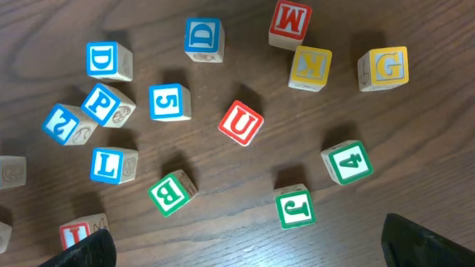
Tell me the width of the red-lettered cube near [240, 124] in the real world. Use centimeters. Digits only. 3.1
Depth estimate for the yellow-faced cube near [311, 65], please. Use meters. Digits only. 0.227
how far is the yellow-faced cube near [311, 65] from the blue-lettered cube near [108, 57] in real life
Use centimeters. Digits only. 18.2
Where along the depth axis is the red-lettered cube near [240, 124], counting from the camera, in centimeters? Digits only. 23.4
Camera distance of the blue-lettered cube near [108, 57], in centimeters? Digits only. 24.4
